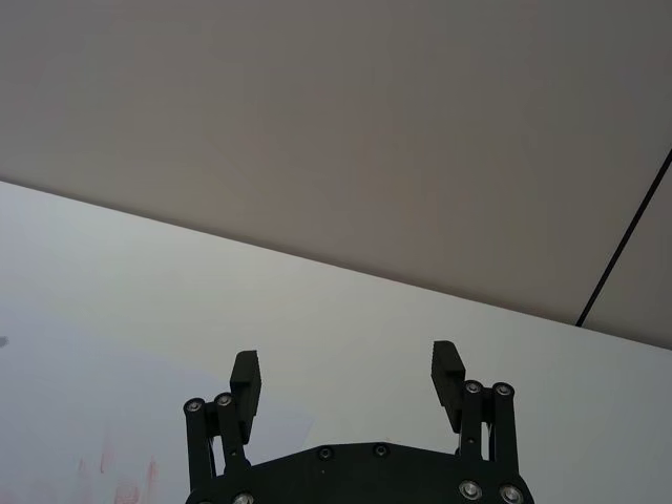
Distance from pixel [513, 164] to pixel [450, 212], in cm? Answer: about 6.5cm
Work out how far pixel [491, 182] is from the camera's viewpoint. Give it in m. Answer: about 0.327m
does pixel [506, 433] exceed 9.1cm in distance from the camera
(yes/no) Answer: yes
